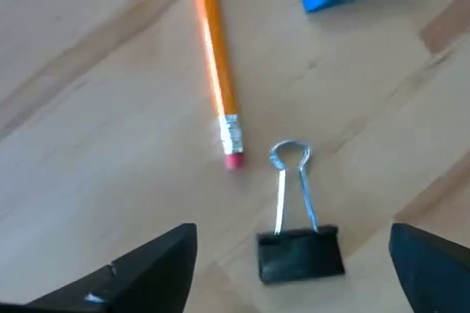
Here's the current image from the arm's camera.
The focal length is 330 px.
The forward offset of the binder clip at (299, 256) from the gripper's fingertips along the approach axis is 1.9 cm.
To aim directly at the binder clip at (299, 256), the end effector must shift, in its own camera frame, down.
